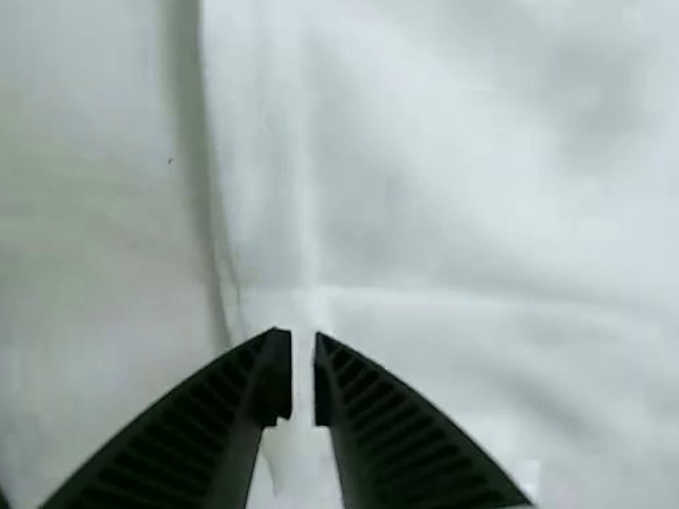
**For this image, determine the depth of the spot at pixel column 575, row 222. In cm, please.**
14.0 cm

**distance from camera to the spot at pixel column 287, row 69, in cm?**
12.8 cm

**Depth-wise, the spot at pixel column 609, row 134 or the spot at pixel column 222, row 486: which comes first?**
the spot at pixel column 222, row 486

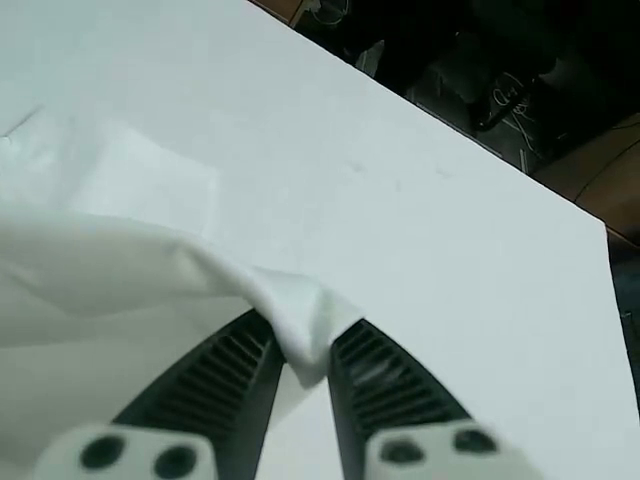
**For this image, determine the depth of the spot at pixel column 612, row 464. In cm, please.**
37.8 cm

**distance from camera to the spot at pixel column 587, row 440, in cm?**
37.5 cm

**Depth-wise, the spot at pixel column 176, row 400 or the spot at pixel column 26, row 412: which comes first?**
the spot at pixel column 176, row 400

